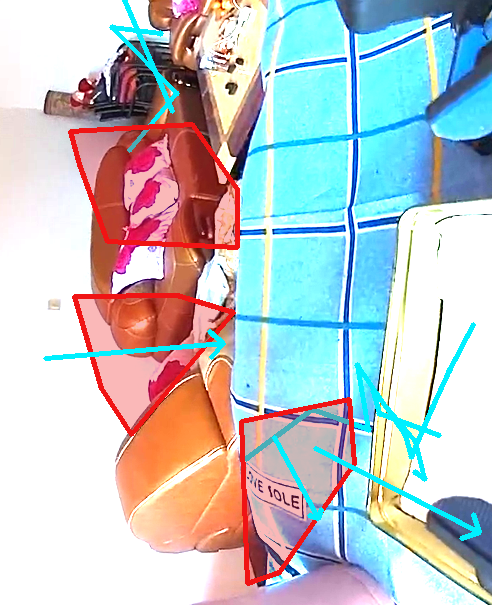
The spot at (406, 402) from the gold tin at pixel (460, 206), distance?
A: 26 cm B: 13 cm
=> B
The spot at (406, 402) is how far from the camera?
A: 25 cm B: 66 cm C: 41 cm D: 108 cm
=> A
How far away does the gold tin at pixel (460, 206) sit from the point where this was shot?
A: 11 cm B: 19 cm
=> B
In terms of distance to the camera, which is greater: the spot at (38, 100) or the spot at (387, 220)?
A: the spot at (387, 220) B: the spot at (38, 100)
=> B
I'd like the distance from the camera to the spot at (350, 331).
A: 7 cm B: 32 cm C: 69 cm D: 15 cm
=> B
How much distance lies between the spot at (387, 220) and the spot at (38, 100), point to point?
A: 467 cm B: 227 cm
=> A
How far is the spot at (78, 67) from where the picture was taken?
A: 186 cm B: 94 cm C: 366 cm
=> C
